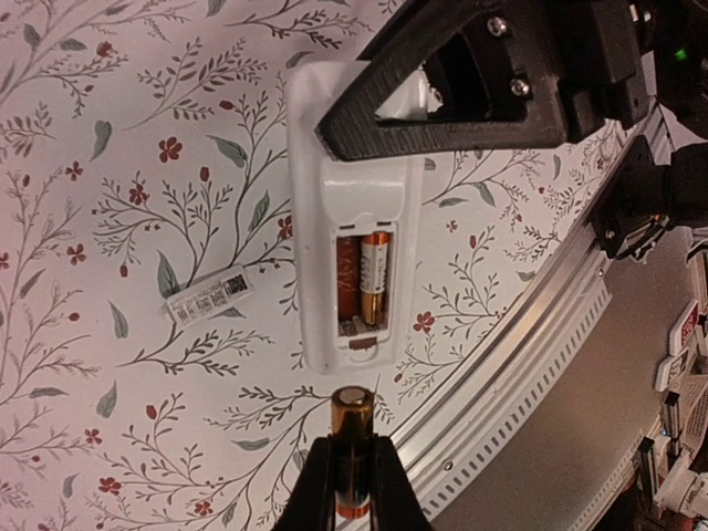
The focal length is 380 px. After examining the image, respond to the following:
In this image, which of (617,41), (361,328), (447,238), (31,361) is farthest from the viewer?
(447,238)

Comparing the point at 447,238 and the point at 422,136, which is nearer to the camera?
the point at 422,136

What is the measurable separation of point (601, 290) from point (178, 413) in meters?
0.455

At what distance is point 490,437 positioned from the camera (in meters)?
0.336

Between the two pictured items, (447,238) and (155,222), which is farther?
(447,238)

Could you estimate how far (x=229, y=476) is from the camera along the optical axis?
248mm

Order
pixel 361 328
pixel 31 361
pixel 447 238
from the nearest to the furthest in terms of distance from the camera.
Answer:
pixel 361 328, pixel 31 361, pixel 447 238

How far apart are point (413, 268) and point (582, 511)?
623 mm

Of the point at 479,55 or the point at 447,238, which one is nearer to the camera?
the point at 479,55

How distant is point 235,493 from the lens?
25.0cm

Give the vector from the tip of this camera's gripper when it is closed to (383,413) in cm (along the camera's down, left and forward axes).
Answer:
(7.2, -2.6, 19.7)

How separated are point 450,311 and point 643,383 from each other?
0.451 meters

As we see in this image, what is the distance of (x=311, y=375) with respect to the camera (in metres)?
0.266

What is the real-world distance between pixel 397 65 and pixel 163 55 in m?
0.197

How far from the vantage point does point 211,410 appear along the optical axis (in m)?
0.241

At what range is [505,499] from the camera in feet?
1.175

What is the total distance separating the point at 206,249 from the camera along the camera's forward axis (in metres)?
0.234

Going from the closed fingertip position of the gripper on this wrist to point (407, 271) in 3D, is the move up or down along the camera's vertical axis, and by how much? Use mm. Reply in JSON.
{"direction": "up", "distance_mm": 48}

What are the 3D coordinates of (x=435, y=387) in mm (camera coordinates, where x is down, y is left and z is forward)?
(110, -72, 306)

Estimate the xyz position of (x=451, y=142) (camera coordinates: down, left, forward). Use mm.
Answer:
(-38, -32, 114)

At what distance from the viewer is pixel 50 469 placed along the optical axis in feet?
0.641

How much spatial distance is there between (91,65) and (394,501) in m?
0.288

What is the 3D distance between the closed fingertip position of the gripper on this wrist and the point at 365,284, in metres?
0.071

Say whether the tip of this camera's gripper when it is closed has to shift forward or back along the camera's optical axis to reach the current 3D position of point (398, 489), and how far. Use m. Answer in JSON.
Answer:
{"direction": "back", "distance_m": 0.026}

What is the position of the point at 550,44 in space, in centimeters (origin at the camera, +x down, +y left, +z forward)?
(-6.9, -6.4, 9.6)

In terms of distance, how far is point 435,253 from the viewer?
0.295m

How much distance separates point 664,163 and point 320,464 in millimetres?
658
